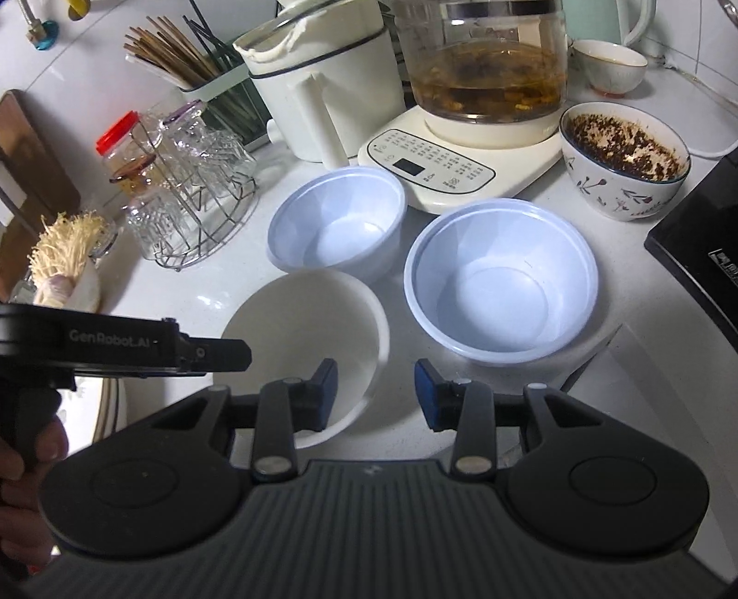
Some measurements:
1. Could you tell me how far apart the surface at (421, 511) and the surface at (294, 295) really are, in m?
0.186 m
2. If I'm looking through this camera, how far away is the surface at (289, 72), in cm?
28.8 cm
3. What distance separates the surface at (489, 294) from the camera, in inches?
9.3 in
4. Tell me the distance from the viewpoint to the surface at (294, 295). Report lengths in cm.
21.8 cm
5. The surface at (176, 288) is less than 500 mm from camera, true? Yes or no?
yes
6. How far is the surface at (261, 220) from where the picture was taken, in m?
0.365 m
